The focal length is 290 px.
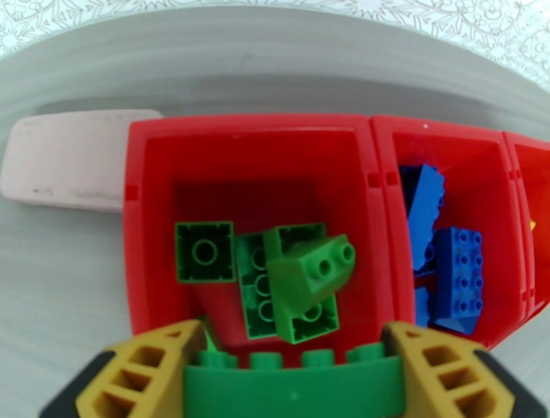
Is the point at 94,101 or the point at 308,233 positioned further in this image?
the point at 94,101

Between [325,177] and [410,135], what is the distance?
0.203 ft

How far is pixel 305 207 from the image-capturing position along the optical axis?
0.202m

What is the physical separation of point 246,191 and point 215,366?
0.452 feet

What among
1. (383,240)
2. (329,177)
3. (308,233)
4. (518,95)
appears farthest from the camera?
(518,95)

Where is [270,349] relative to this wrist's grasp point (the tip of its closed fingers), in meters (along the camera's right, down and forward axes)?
(-0.014, 0.054, 0.089)

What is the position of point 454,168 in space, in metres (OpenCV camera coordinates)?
(0.140, -0.027, 0.210)

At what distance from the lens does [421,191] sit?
159 mm

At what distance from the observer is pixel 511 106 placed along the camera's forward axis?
288mm

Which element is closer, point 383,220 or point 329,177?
point 383,220

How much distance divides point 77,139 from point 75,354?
0.167 m

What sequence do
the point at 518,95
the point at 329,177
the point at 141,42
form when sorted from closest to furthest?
the point at 329,177 < the point at 141,42 < the point at 518,95

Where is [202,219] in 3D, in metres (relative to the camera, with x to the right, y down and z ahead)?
(-0.057, 0.013, 0.188)

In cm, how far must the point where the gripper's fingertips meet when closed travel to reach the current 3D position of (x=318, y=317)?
6.6

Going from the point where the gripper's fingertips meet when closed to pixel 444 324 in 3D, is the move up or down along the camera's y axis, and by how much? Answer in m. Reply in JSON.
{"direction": "down", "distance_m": 0.041}

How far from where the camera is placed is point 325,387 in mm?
64

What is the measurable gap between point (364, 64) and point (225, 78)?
13.1 centimetres

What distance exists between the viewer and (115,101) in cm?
19.4

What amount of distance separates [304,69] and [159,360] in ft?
0.767

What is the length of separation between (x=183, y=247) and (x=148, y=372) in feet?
0.305

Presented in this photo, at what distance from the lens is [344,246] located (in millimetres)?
126

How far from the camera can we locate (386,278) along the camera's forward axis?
12.4 centimetres

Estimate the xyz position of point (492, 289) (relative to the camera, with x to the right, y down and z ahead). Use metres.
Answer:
(0.157, 0.068, 0.167)

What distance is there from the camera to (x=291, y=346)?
0.181 m

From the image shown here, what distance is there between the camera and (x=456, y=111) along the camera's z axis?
256mm

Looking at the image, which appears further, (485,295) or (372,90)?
(372,90)

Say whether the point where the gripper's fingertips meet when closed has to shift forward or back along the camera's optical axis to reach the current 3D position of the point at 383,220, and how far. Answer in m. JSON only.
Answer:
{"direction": "forward", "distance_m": 0.038}
